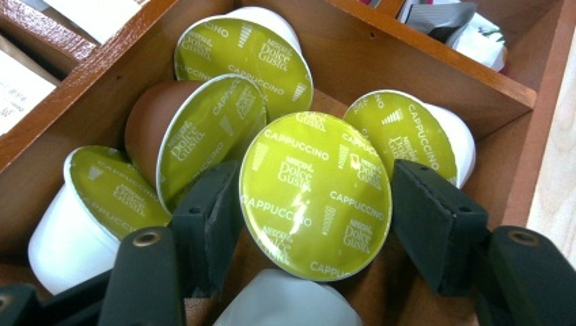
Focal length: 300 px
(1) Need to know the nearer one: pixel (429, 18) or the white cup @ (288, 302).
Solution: white cup @ (288, 302)
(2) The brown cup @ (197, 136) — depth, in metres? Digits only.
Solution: 0.088
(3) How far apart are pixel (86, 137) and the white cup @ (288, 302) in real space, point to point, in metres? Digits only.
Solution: 0.077
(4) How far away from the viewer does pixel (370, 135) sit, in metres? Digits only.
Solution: 0.095
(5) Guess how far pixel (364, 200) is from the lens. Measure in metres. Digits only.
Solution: 0.082
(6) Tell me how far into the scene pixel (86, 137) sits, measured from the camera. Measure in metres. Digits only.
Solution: 0.088
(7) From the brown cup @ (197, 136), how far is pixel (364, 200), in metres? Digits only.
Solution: 0.052
